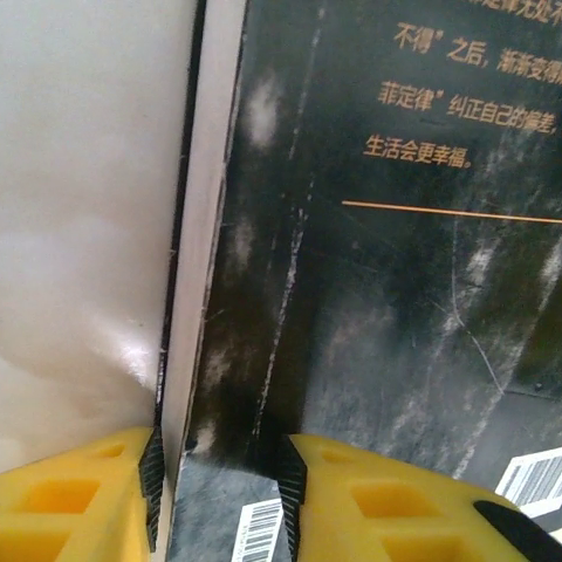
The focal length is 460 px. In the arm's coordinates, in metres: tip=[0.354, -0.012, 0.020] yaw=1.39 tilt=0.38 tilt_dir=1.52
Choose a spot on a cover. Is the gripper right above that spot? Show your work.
Cover: at (381, 293)
Spot straight below the gripper: (224, 452)
Error right in the image ≈ 0.025 m
Error up in the image ≈ 0.035 m
Image right, in the arm's axes = (cos(yaw), sin(yaw)) = (cos(1.39), sin(1.39)) = (0.180, 0.984)
Image up, in the arm's axes = (-sin(yaw), cos(yaw)) = (-0.984, 0.180)
Move = error right * image right + error up * image up = 0.025 * (0.180, 0.984) + 0.035 * (-0.984, 0.180) = (-0.030, 0.031) m
Goal = tip + move = (0.354, -0.012) + (-0.030, 0.031) = (0.324, 0.019) m
Length of the move = sqrt((-0.030)^2 + 0.031^2) = 0.043 m
Lined up (within 0.02 m)? 0.043 >= 0.02, so no
